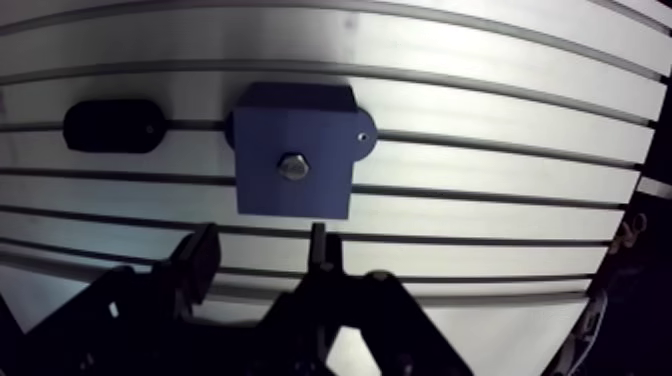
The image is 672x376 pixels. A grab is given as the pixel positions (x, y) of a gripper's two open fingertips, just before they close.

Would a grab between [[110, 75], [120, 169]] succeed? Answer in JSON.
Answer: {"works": true}

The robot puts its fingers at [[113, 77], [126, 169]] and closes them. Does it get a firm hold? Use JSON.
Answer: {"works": true}

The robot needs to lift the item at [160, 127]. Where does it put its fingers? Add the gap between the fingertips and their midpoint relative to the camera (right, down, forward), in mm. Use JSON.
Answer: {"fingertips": [[108, 88], [117, 159]], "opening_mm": 65, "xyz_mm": [-188, -63, 286]}

